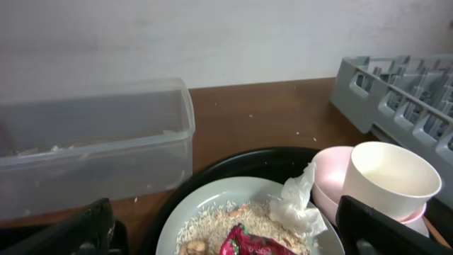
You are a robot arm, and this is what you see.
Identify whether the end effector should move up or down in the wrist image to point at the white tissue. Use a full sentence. Pointing the TCP at the white tissue means moving it in the image down.
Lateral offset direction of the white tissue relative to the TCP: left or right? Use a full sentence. Horizontally, the white tissue is offset from the gripper to the right.
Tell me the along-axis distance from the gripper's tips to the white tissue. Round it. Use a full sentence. Projected onto the approach axis, the distance from the fingertips to the white tissue comes to 0.10 metres.
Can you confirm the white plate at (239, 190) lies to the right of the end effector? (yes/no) Yes
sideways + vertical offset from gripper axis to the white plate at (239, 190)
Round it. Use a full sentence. The gripper should go 0.02 metres to the right and 0.14 metres down.
